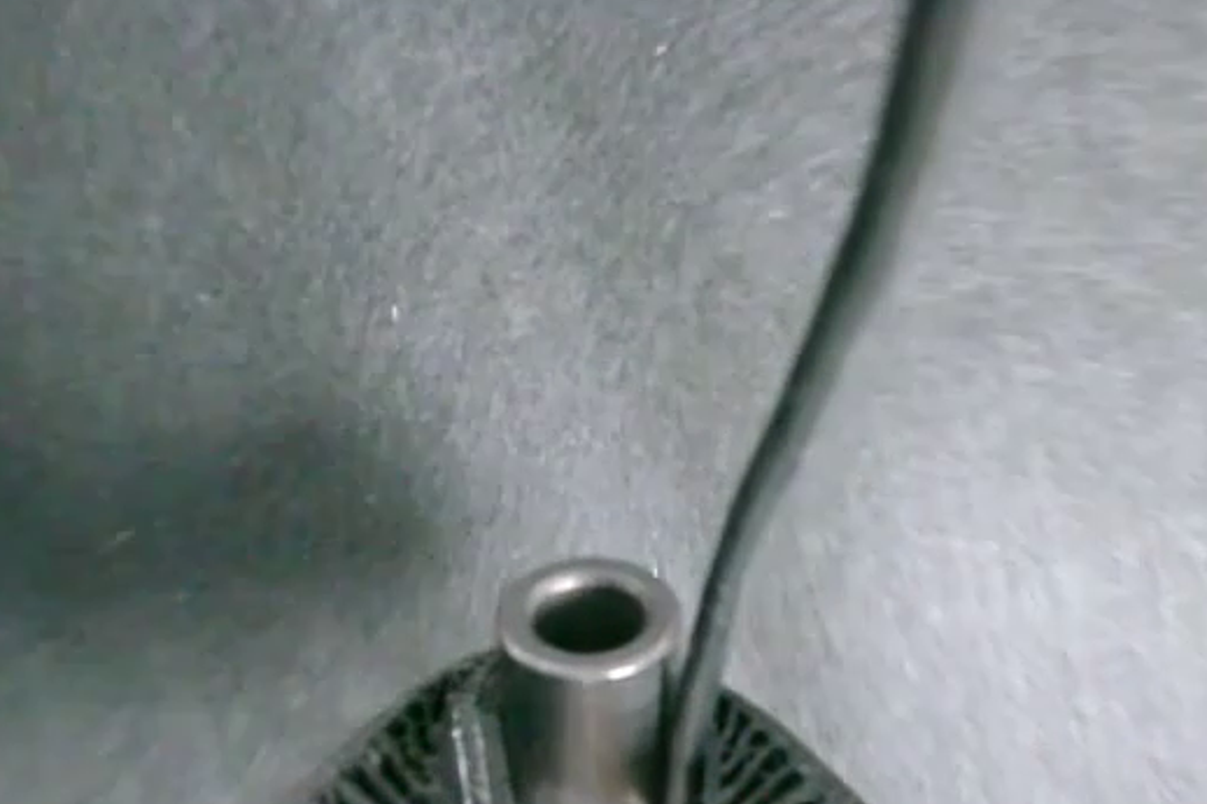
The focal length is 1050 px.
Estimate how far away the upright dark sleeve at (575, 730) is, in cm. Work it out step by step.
Physical span ~ 1.7 cm
Opposite edges: (502, 730), (655, 730)
Span in pixels = 655 - 502 = 153 px
Distance from the camera = focal length * physical span / span in pixels = 1050 * 1.7 / 153 = 11.7 cm
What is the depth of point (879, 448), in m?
0.178
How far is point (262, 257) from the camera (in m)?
0.168
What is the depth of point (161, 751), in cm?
17.8
